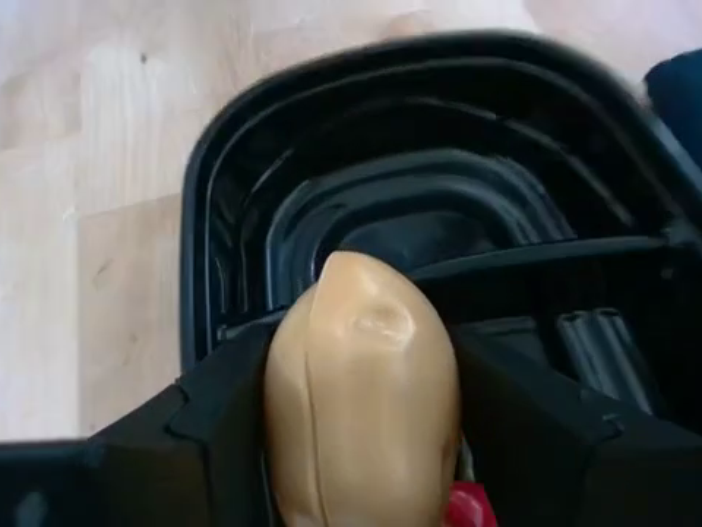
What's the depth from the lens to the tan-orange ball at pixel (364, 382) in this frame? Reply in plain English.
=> 8.4 cm from the camera.
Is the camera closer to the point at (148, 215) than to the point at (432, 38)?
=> Nope
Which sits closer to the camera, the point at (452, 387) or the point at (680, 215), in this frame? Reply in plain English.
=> The point at (452, 387), by the look of it.
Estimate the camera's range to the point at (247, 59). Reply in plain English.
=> It's 24.6 cm away.
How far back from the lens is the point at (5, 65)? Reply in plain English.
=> Roughly 25.4 cm from the viewpoint.
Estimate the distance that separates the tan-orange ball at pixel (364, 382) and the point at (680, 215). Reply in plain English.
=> Looks like 11.8 cm.
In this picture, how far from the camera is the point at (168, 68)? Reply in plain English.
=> Around 24.6 cm.
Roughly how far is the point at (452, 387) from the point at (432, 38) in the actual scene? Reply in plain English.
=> Best guess: 13.5 cm.
